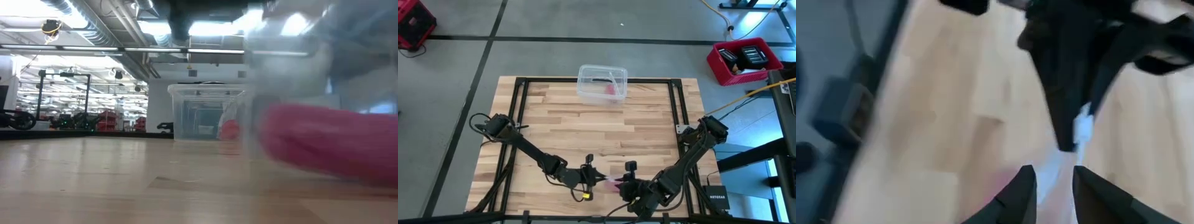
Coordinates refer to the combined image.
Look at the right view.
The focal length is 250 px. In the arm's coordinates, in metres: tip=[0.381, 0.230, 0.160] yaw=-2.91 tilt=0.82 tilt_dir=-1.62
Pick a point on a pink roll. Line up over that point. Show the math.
Pink roll: pixel (1051, 183)
Where the gripper would land: (996, 221)
Gap right in the image ≈ 0.063 m
Gap up in the image ≈ 0.045 m
Image right, in the arm's axes = (cos(yaw), sin(yaw)) = (cos(-2.91), sin(-2.91)) = (-0.973, -0.230)
Image up, in the arm's axes = (-sin(yaw), cos(yaw)) = (0.230, -0.973)
Move = gap right × image right + gap up × image up = 0.063 × (-0.973, -0.230) + 0.045 × (0.230, -0.973) = (-0.051, -0.058) m
Target = tip + move = (0.381, 0.230) + (-0.051, -0.058) = (0.330, 0.172) m
Length of the move = √((-0.051)² + (-0.058)²) = 0.077 m
Lined up already (within 0.02 m)? 0.077 ≥ 0.02, so no
